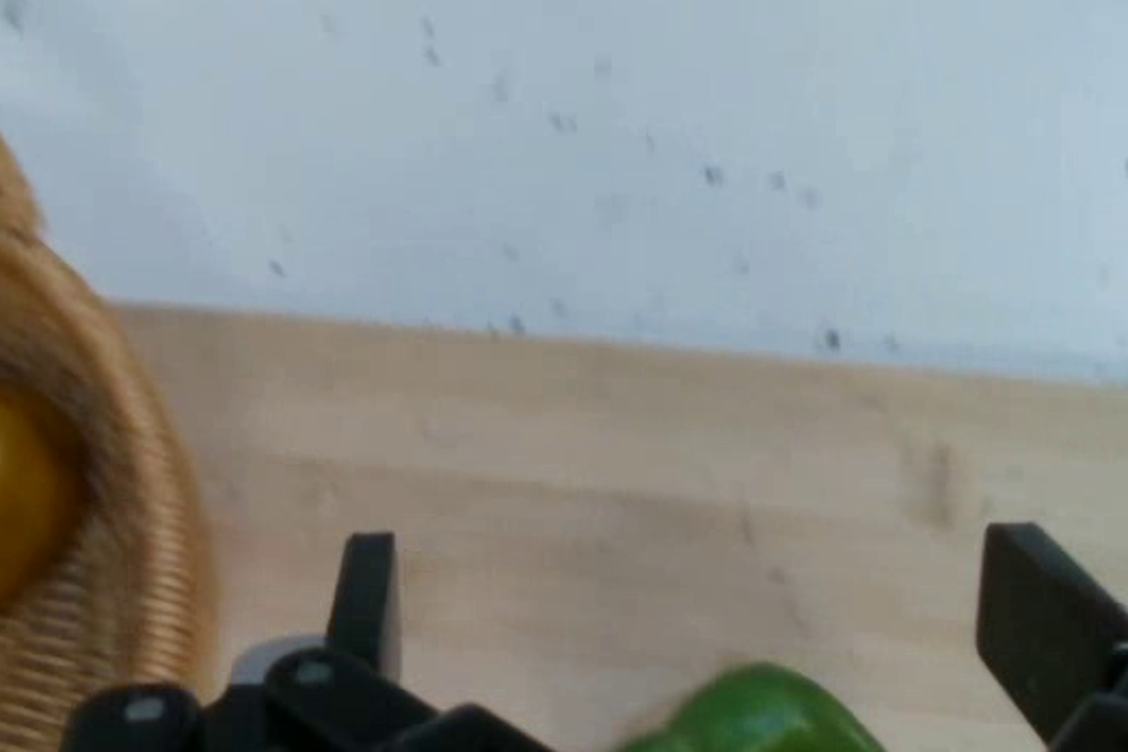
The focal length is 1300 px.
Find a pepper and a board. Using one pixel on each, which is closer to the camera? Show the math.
Pepper: at (750, 729), depth ≈ 26.3 cm
Board: at (612, 474), depth ≈ 37.0 cm
Depths: 26.3 < 37.0
Closer to the camera: pepper
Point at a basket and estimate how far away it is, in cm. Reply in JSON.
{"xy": [158, 539], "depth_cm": 31.4}
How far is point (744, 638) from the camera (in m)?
0.348
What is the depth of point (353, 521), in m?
0.378
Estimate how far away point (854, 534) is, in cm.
35.3
